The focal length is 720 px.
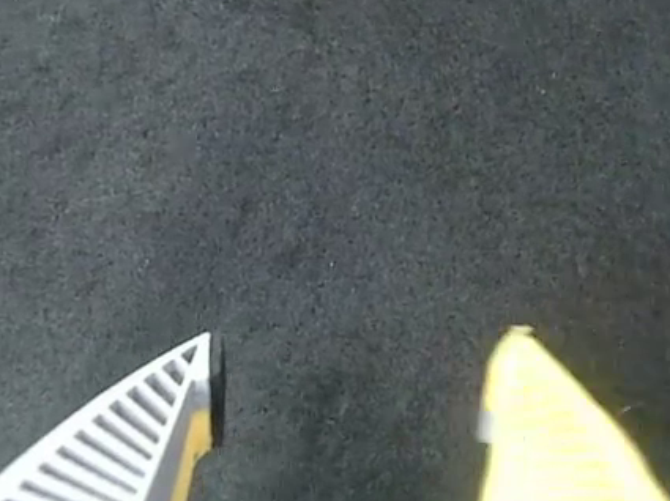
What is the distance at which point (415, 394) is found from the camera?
6.72 inches

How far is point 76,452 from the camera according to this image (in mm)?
95

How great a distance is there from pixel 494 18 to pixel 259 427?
12.7 cm

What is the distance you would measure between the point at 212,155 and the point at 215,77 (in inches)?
0.87

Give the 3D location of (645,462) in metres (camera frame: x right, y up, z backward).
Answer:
(0.070, -0.048, -0.175)

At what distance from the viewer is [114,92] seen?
0.181 metres

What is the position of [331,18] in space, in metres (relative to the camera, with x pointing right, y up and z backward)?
(-0.001, 0.064, -0.196)

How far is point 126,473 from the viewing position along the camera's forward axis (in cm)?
9.2

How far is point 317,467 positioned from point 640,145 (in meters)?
0.119

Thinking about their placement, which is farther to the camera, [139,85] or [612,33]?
[612,33]

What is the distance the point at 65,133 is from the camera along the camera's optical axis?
0.176 metres

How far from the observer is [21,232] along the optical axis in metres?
0.168

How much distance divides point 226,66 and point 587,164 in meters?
0.097

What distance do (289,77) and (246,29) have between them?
1.9cm

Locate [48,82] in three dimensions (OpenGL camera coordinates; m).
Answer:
(-0.075, 0.044, -0.179)

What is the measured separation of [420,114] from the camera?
19.1cm

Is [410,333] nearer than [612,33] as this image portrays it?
Yes

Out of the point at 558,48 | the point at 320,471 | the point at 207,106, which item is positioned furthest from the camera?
the point at 558,48

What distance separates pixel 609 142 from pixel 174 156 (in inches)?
4.48

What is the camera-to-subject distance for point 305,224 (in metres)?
0.178

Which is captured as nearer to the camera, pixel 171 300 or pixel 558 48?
pixel 171 300

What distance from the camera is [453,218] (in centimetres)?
18.5

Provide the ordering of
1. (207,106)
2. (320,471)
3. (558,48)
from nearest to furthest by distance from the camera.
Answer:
1. (320,471)
2. (207,106)
3. (558,48)
